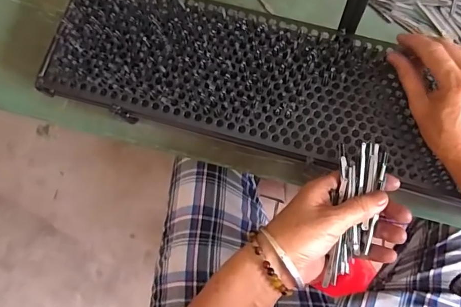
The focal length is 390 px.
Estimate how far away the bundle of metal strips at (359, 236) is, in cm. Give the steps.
Endpoints: (365, 141), (344, 276)
Physical size ≈ 12.5 cm
Apparent size = sqrt((365 - 344)^2 + (276 - 141)^2) = 137 px
Distance from the camera = focal length * physical size / apparent size = 390 * 12.5 / 137 = 35.6 cm
